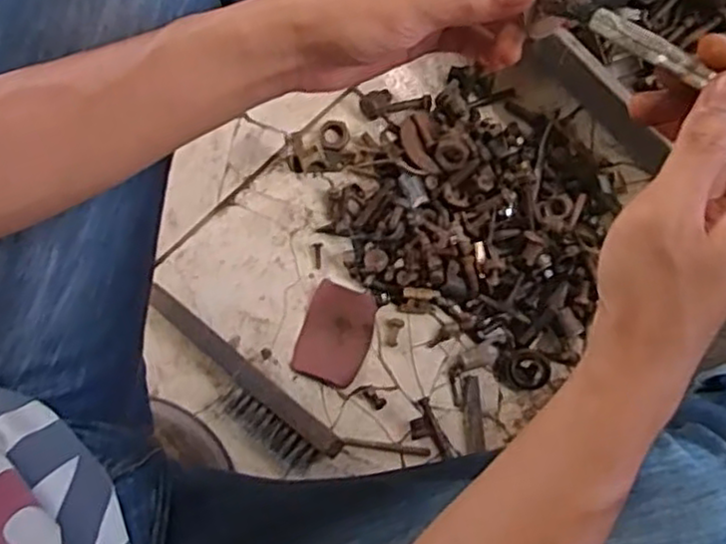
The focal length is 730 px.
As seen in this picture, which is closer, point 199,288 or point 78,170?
point 78,170

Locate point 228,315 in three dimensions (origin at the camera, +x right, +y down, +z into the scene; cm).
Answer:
(-14.0, 4.5, 75.9)

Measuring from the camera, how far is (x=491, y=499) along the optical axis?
32.4 centimetres

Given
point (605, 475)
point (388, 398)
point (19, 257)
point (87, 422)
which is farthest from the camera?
point (388, 398)

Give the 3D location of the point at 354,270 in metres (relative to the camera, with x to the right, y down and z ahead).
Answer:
(-0.009, -0.002, 0.764)

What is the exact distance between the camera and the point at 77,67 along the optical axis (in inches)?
13.74

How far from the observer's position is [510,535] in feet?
1.009

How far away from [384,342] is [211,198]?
241 millimetres

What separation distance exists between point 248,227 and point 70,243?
1.192 ft

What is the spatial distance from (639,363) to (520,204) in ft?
1.604

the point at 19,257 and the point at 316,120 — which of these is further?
the point at 316,120

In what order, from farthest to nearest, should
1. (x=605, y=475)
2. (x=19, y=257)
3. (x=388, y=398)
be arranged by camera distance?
(x=388, y=398) → (x=19, y=257) → (x=605, y=475)

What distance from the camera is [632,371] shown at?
29.0cm

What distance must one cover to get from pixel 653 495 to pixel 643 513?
1.0 centimetres

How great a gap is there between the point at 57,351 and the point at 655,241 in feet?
1.156

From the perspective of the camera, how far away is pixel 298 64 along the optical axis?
35.1 centimetres

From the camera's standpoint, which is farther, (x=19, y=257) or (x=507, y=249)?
(x=507, y=249)

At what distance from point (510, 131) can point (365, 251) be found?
0.209 metres

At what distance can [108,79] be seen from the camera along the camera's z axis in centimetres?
34.4

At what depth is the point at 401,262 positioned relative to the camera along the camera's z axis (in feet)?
2.462

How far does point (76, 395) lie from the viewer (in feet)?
1.553

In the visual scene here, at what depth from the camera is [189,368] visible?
74.6 centimetres

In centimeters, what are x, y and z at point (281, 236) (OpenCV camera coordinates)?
(-8.7, -3.8, 77.9)
